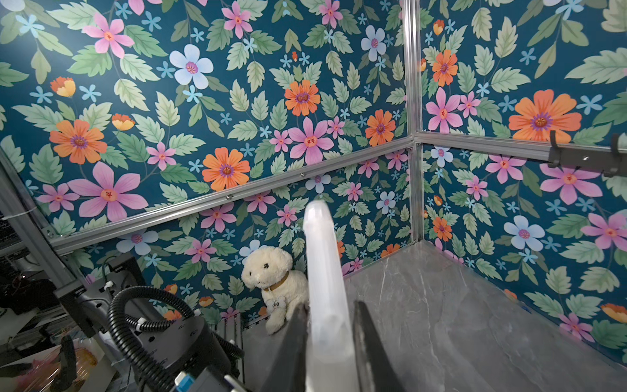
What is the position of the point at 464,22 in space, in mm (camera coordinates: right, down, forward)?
(351, -394, 550)

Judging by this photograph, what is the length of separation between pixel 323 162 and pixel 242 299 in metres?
0.490

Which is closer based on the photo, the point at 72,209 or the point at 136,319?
the point at 136,319

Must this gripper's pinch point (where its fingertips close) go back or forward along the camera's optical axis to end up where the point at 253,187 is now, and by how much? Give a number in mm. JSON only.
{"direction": "forward", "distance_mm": 516}

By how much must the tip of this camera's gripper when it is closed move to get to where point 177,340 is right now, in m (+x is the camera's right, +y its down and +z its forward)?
(-0.151, 0.092, 0.130)

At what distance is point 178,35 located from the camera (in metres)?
0.495

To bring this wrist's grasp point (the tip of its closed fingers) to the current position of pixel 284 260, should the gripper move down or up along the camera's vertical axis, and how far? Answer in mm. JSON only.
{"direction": "down", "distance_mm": 135}

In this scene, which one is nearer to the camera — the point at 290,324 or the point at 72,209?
the point at 290,324

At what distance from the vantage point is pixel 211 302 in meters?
0.683

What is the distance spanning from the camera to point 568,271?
486mm

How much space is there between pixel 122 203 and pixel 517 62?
94.7 cm

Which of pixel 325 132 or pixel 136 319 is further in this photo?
pixel 325 132

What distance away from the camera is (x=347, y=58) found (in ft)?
2.127

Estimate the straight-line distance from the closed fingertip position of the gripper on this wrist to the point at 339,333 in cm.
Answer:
1.6

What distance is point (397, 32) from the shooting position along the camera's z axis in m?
0.686

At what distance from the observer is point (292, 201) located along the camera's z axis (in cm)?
69.7

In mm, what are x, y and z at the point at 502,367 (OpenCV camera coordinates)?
(383, 353, 472)

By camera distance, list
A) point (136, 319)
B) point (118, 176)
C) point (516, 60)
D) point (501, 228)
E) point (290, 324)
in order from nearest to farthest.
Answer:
point (290, 324) → point (136, 319) → point (516, 60) → point (118, 176) → point (501, 228)

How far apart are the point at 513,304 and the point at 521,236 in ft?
0.584

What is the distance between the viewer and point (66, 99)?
0.453 meters

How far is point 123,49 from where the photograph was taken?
467 millimetres

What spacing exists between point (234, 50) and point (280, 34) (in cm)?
12.3

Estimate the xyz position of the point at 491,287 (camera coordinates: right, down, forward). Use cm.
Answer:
(48.8, 26.1, 64.0)

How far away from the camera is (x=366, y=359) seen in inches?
2.61

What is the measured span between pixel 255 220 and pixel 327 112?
14.67 inches

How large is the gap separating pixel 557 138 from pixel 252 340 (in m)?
0.863

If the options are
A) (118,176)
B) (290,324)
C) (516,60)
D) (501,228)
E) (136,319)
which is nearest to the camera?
(290,324)
